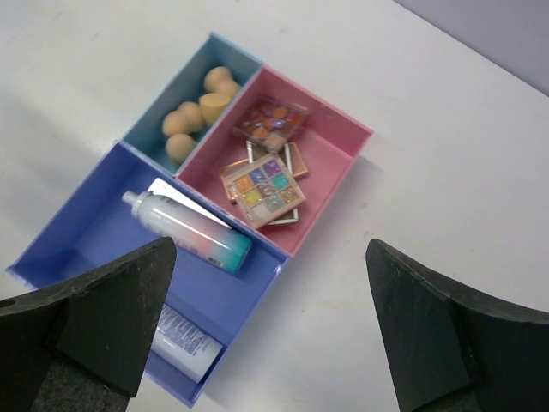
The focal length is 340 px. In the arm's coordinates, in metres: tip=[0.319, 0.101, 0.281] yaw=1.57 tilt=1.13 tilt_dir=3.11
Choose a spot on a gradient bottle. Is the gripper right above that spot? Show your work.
Gradient bottle: pixel (220, 245)
Spot straight below the gripper: (266, 275)
Gap right in the picture ≈ -0.051 m
Gap up in the picture ≈ 0.029 m
Picture right, in the arm's axes = (cos(yaw), sin(yaw)) = (cos(1.57), sin(1.57)) = (0.001, 1.000)
Picture up, in the arm's axes = (-sin(yaw), cos(yaw)) = (-1.000, 0.001)
Move = gap right * picture right + gap up * picture up = -0.051 * (0.001, 1.000) + 0.029 * (-1.000, 0.001) = (-0.029, -0.051) m
Goal = tip + move = (0.319, 0.101) + (-0.029, -0.051) = (0.290, 0.050) m
Length of the move = sqrt((-0.029)^2 + (-0.051)^2) = 0.059 m
Lined up (within 0.02 m)? 0.059 >= 0.02, so no
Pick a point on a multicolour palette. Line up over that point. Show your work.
Multicolour palette: pixel (266, 190)
Spot straight below the gripper: (266, 275)
Gap right in the picture ≈ -0.002 m
Gap up in the picture ≈ 0.093 m
Picture right, in the arm's axes = (cos(yaw), sin(yaw)) = (cos(1.57), sin(1.57)) = (0.001, 1.000)
Picture up, in the arm's axes = (-sin(yaw), cos(yaw)) = (-1.000, 0.001)
Move = gap right * picture right + gap up * picture up = -0.002 * (0.001, 1.000) + 0.093 * (-1.000, 0.001) = (-0.093, -0.002) m
Goal = tip + move = (0.319, 0.101) + (-0.093, -0.002) = (0.226, 0.099) m
Length of the move = sqrt((-0.093)^2 + (-0.002)^2) = 0.093 m
Lined up before moving (within 0.02 m)? 0.093 >= 0.02, so no
